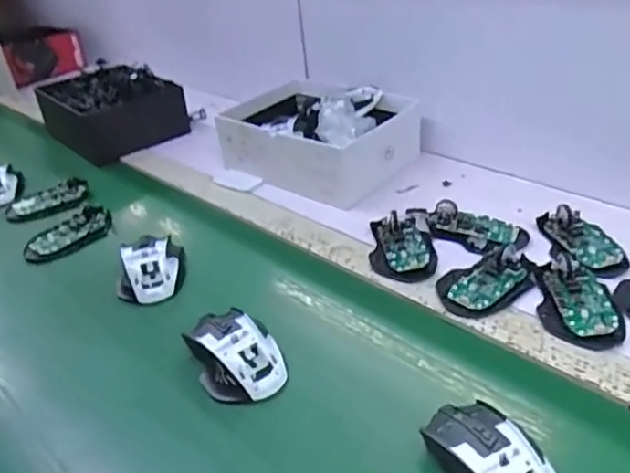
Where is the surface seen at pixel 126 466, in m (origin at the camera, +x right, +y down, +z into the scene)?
(-0.148, 0.180, 0.448)

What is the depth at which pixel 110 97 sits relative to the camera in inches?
37.03

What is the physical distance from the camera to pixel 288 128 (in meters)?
0.814

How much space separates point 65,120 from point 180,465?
0.762 m

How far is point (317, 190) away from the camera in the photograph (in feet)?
2.518

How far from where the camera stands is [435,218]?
2.272ft

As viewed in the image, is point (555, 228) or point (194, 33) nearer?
point (555, 228)

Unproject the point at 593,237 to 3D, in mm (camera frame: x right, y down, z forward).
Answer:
(309, 2, 633)

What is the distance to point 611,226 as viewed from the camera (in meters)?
0.651

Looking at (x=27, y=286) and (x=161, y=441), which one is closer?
(x=161, y=441)

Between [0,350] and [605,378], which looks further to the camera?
[0,350]

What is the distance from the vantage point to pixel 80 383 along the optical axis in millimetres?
523

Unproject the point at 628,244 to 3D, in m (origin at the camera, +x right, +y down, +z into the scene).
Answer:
(0.344, 0.009, 0.625)

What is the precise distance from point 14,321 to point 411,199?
19.59 inches

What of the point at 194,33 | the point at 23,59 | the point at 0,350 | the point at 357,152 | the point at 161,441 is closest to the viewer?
the point at 161,441

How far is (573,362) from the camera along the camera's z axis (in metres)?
0.495

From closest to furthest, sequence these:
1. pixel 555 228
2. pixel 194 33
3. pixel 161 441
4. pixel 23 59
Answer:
pixel 161 441 → pixel 555 228 → pixel 23 59 → pixel 194 33

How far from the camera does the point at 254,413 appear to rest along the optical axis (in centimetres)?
48.4

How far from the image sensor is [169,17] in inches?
63.98

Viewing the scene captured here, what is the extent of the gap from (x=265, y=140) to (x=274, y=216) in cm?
12.5

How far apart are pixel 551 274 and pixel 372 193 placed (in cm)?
27.3

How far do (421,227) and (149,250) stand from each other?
31.7cm

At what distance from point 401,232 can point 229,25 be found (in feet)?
4.351
